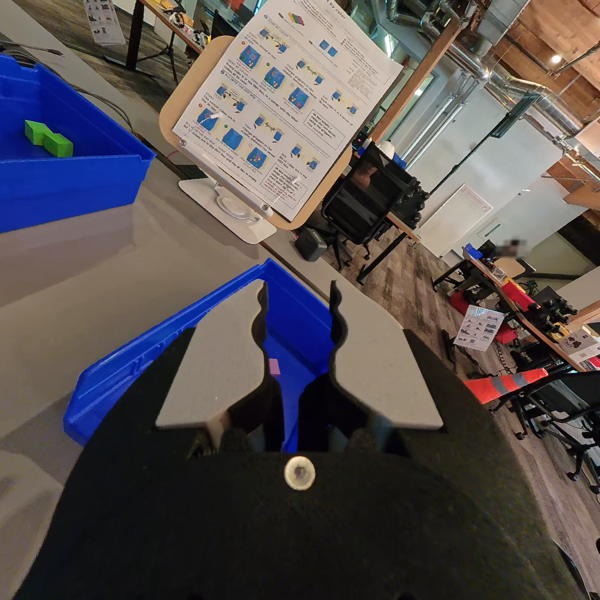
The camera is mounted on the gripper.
From the camera, the instruction sheet at 279,107 is more distant than the grey worktop at 97,292 by 17.4 cm.
The white stand at 227,211 lies at roughly 61.0 cm from the camera.
The camera is separated from the point at 595,548 by 191.8 cm.
The range from the camera to the point at 344,347 is 8.5 cm.
